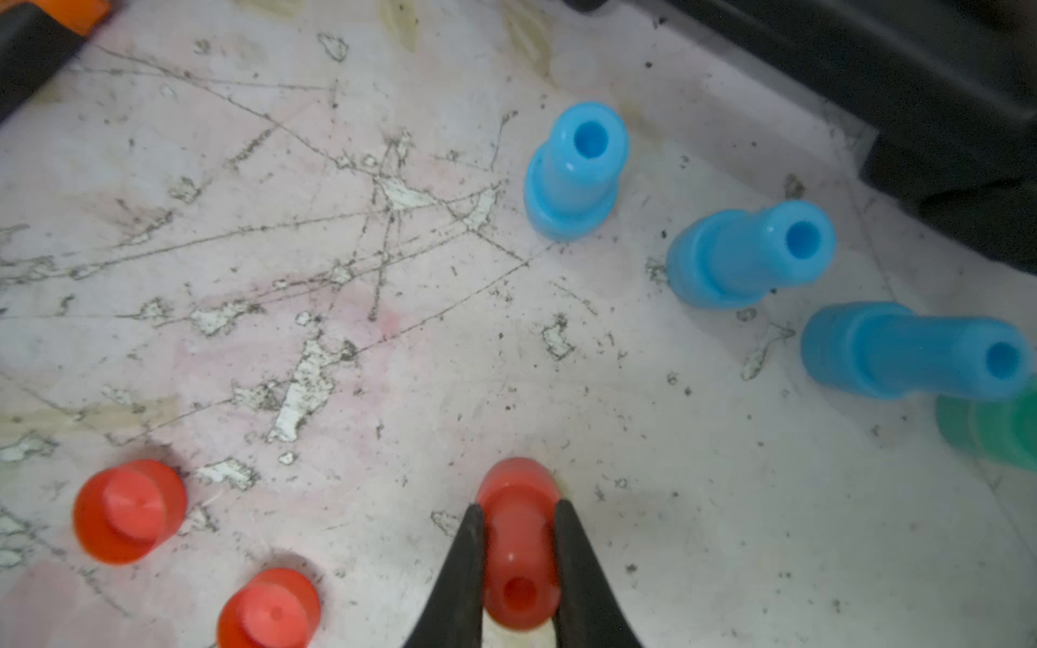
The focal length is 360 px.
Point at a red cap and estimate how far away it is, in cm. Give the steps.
Pixel: (131, 503)
Endpoints: (115, 467), (144, 555)
Span in the image = √((144 − 115)² + (555 − 467)²) = 93 px
Real span ≈ 2.6 cm
Distance from the camera = focal length × real span ÷ span in the image = 360 × 2.6 ÷ 93 = 10.1 cm
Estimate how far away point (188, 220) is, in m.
0.113
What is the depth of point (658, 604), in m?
0.114
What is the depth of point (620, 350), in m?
0.115
